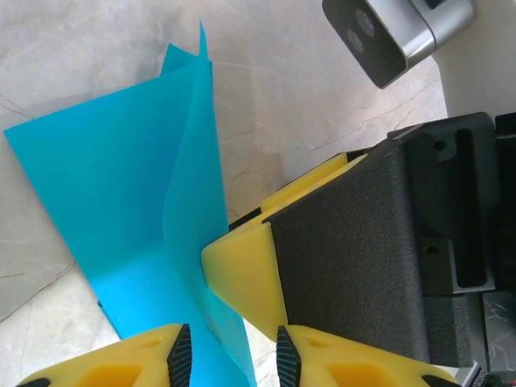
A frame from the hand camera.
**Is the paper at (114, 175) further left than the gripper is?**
yes

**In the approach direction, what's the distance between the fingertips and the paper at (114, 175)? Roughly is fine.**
43 mm

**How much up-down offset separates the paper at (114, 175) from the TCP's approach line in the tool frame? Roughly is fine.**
up by 32 mm

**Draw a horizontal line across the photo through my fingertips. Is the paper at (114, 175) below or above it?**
above

